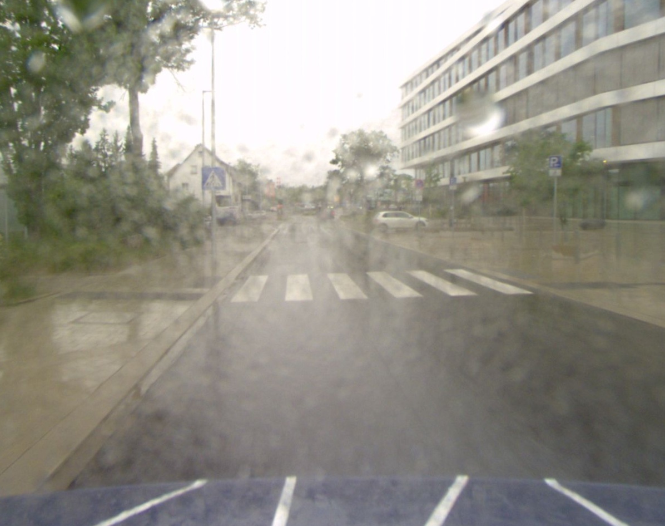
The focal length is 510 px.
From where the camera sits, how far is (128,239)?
1902cm

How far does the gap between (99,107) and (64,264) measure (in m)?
5.69

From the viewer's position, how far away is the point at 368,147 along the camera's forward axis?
251ft

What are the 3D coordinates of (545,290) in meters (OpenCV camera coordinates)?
(4.20, 0.51, 10.61)

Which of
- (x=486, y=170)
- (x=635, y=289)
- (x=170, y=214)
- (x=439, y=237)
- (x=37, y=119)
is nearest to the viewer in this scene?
(x=635, y=289)

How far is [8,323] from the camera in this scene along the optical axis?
829 centimetres

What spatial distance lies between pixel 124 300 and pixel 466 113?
6510cm

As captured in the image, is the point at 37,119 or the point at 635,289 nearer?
the point at 635,289

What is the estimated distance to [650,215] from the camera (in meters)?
40.4

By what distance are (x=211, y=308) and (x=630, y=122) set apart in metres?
39.4

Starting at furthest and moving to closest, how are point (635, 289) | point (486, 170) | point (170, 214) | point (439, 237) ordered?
point (486, 170), point (439, 237), point (170, 214), point (635, 289)

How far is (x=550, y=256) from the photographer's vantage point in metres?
17.3

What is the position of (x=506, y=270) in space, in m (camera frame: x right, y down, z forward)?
(4.51, 0.15, 13.91)

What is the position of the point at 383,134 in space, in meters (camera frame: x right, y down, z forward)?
(7.63, -20.25, 78.90)

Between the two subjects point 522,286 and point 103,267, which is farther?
point 103,267

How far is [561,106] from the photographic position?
150 feet

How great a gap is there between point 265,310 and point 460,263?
28.0ft

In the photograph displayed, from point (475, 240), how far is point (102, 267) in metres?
18.5

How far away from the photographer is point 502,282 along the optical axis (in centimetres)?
1181

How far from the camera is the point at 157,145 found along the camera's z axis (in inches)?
3018

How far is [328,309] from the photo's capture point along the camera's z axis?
8.97m

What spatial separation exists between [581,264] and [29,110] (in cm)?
1616

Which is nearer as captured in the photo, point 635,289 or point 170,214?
point 635,289
